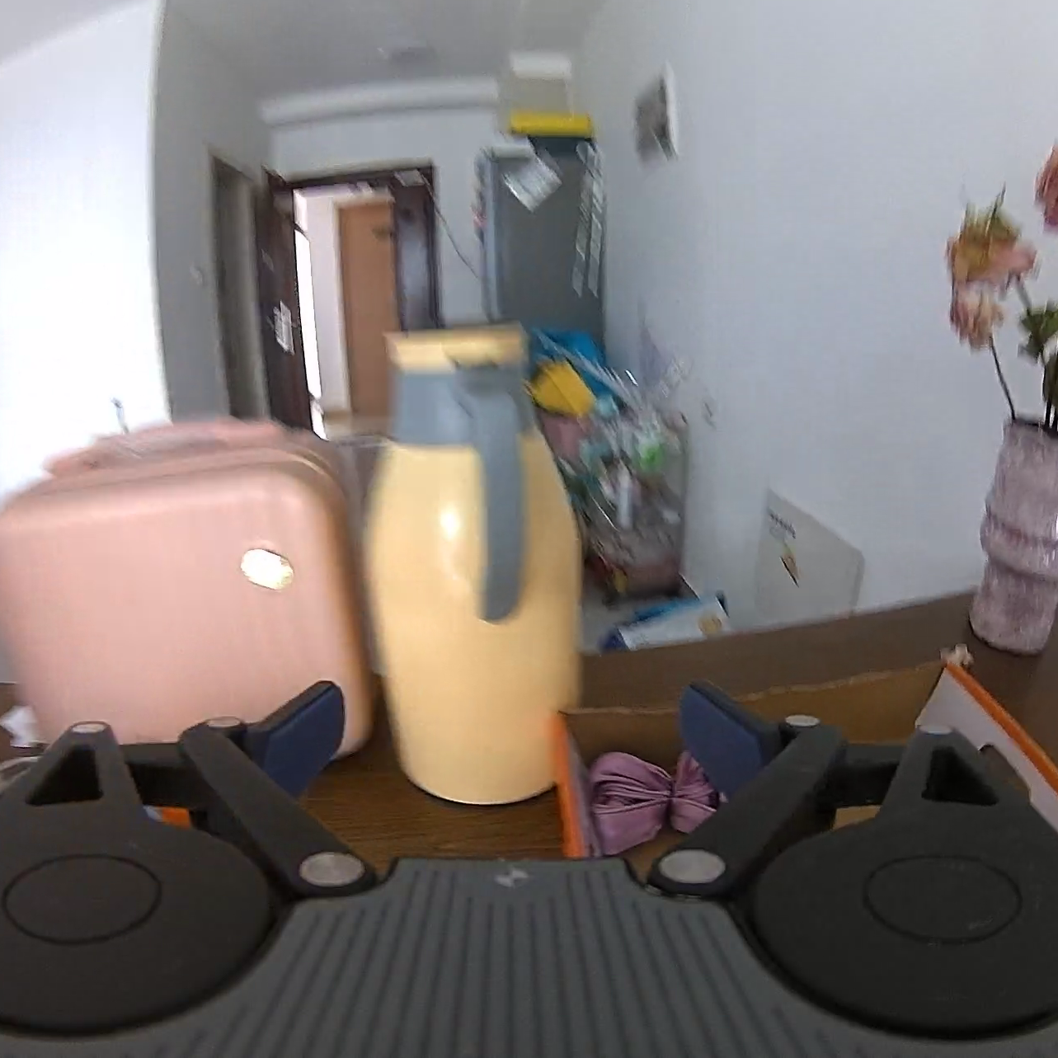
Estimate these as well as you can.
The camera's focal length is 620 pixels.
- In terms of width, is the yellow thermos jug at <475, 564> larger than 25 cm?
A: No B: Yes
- A
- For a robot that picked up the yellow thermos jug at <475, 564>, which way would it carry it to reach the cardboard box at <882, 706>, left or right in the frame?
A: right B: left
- A
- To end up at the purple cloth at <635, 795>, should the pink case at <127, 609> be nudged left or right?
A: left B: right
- B
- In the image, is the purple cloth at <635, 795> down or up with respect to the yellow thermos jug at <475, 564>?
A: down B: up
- A
